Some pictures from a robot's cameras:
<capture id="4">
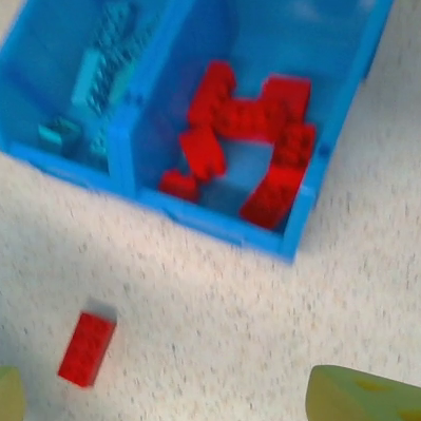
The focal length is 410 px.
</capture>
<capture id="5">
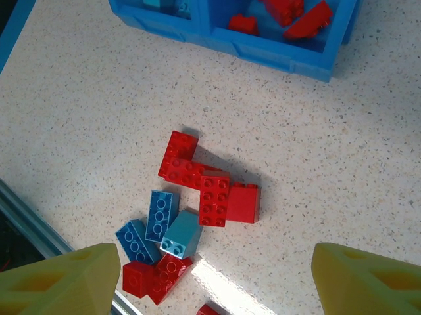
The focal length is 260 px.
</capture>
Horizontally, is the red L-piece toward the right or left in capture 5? Right.
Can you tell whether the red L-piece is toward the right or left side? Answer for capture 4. Left.
